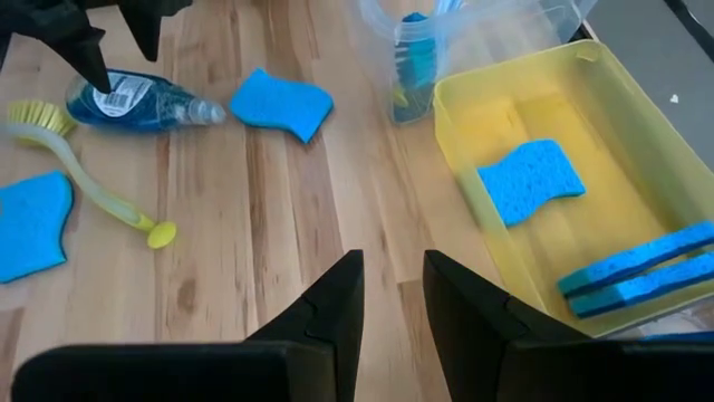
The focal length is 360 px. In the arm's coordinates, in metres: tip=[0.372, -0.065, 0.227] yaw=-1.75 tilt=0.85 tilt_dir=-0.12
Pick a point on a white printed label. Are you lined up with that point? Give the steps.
White printed label: pixel (129, 85)
Going straight down, the gripper lands at: (396, 347)
Gap right in the image ~ -0.286 m
Gap up in the image ~ 0.266 m
Image right, in the arm's axes = (cos(yaw), sin(yaw)) = (cos(-1.75), sin(-1.75)) = (-0.178, -0.984)
Image up, in the arm's axes = (-sin(yaw), cos(yaw)) = (0.984, -0.178)
Move = gap right * image right + gap up * image up = -0.286 * (-0.178, -0.984) + 0.266 * (0.984, -0.178) = (0.313, 0.234) m
Goal = tip + move = (0.372, -0.065) + (0.313, 0.234) = (0.685, 0.169) m
Length of the move = sqrt(0.313**2 + 0.234**2) = 0.391 m
Lined up (within 0.02 m)? 0.391 >= 0.02, so no
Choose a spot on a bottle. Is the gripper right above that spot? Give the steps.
Bottle: pixel (147, 105)
Going straight down, the gripper lands at: (396, 347)
Gap right in the image ~ -0.261 m
Gap up in the image ~ 0.241 m
Image right, in the arm's axes = (cos(yaw), sin(yaw)) = (cos(-1.75), sin(-1.75)) = (-0.178, -0.984)
Image up, in the arm's axes = (-sin(yaw), cos(yaw)) = (0.984, -0.178)
Move = gap right * image right + gap up * image up = -0.261 * (-0.178, -0.984) + 0.241 * (0.984, -0.178) = (0.284, 0.214) m
Goal = tip + move = (0.372, -0.065) + (0.284, 0.214) = (0.656, 0.149) m
Length of the move = sqrt(0.284**2 + 0.214**2) = 0.356 m
Lined up (within 0.02 m)? 0.356 >= 0.02, so no
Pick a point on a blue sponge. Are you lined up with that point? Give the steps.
Blue sponge: pixel (273, 102)
Going straight down, the gripper lands at: (396, 347)
Gap right in the image ~ -0.129 m
Gap up in the image ~ 0.258 m
Image right, in the arm's axes = (cos(yaw), sin(yaw)) = (cos(-1.75), sin(-1.75)) = (-0.178, -0.984)
Image up, in the arm's axes = (-sin(yaw), cos(yaw)) = (0.984, -0.178)
Move = gap right * image right + gap up * image up = -0.129 * (-0.178, -0.984) + 0.258 * (0.984, -0.178) = (0.277, 0.081) m
Goal = tip + move = (0.372, -0.065) + (0.277, 0.081) = (0.649, 0.016) m
Length of the move = sqrt(0.277**2 + 0.081**2) = 0.289 m
Lined up (within 0.02 m)? 0.289 >= 0.02, so no
